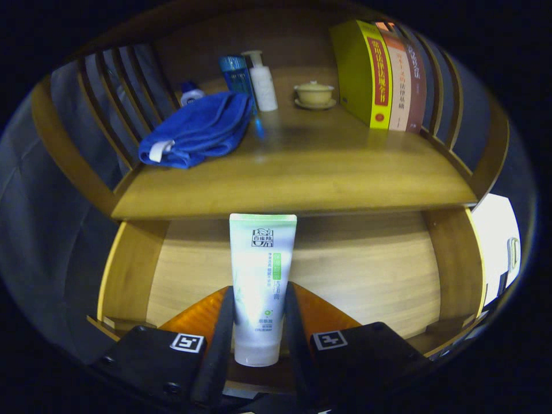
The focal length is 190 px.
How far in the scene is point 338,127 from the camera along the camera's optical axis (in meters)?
0.281

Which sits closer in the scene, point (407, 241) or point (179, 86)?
point (407, 241)

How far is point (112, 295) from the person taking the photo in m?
0.150

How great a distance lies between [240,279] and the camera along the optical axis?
4.42 inches

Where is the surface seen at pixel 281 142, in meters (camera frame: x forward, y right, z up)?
(0.264, 0.009, 0.110)

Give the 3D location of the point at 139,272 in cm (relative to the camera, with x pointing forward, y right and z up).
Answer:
(22.2, -21.3, -11.8)

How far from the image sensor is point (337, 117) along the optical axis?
1.038 feet

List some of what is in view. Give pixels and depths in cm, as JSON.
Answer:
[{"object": "open drawer", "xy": [364, 271], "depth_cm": 22.5}, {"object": "countertop", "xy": [301, 173], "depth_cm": 20.9}]

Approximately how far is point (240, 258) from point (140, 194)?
0.223 metres

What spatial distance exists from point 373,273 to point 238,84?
0.440 meters

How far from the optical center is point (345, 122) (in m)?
0.296

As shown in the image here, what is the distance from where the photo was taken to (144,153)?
0.243 m

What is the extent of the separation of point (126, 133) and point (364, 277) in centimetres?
46.2

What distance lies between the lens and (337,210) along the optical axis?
173 millimetres

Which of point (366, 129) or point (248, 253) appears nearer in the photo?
point (248, 253)

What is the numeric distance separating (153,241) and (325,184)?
29.1 cm

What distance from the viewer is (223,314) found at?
0.298 feet

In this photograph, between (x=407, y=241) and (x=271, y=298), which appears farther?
(x=407, y=241)
